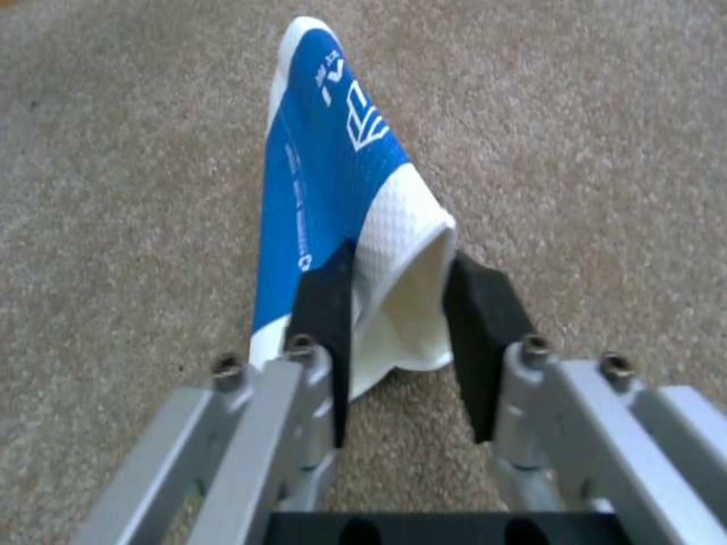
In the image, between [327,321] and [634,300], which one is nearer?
[327,321]

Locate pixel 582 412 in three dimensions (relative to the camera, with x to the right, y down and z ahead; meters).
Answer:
(0.038, 0.018, 0.063)

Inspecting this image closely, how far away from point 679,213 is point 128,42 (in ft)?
1.270

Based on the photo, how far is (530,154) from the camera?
198 millimetres

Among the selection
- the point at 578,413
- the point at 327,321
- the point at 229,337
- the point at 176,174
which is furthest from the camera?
the point at 176,174

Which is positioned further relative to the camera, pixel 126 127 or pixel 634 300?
pixel 126 127

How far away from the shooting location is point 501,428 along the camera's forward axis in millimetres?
85

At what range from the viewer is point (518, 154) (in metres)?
0.199

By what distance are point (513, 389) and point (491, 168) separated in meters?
0.138

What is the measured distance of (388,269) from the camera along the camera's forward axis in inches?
4.17

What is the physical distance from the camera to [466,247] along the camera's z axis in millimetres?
177

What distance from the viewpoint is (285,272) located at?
0.137 meters

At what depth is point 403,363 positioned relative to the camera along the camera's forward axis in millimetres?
141

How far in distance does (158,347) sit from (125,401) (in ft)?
0.077

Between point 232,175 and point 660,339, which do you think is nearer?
point 660,339

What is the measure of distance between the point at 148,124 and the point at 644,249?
29.9 centimetres

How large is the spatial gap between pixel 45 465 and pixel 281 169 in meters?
0.150

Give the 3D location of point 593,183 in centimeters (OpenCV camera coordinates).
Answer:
(11.8, -3.4, 18.6)

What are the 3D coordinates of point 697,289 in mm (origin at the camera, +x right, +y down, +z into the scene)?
(148, 6, 160)

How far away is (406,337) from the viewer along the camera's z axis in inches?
5.45

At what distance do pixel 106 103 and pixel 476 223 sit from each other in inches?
10.55

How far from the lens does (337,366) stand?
0.280 feet

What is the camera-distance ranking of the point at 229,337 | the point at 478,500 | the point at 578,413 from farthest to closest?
the point at 229,337 → the point at 478,500 → the point at 578,413
